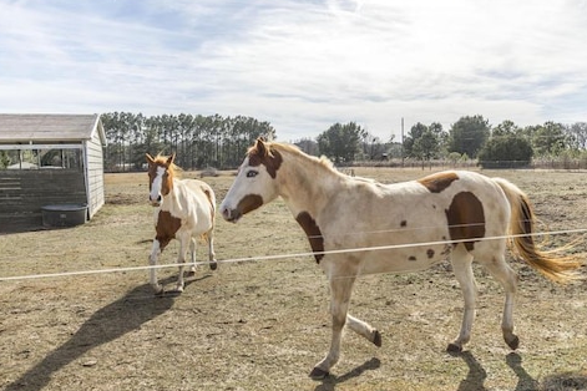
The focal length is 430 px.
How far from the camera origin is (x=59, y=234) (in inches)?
513

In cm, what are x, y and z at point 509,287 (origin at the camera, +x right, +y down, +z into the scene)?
(226, 96, 442)

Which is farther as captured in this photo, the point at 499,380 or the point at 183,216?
the point at 183,216

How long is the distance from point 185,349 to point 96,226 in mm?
10953

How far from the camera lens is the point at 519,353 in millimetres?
4295

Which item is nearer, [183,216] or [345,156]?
[183,216]

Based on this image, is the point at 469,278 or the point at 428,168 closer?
the point at 469,278

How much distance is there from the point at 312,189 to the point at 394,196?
2.74ft

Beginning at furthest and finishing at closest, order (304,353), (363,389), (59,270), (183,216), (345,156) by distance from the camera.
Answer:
1. (345,156)
2. (59,270)
3. (183,216)
4. (304,353)
5. (363,389)

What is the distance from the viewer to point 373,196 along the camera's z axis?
4.24 m

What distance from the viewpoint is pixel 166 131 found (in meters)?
50.3

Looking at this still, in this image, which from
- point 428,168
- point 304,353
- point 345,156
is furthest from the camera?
point 345,156

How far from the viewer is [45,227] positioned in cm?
1451

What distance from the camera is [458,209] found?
4.30 metres

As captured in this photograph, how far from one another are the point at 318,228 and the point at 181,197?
3.82 metres

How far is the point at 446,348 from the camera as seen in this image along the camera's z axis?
4.50 metres

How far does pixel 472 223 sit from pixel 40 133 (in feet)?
53.9

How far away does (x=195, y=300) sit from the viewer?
6.49 metres

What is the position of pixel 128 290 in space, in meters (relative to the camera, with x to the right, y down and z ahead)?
(-2.62, 1.51, 7.09)

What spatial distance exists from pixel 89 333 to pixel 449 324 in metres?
4.34

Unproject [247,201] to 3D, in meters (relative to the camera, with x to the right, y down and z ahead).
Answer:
(-0.44, 0.05, 4.19)

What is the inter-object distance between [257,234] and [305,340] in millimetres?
7182

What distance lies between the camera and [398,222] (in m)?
4.17
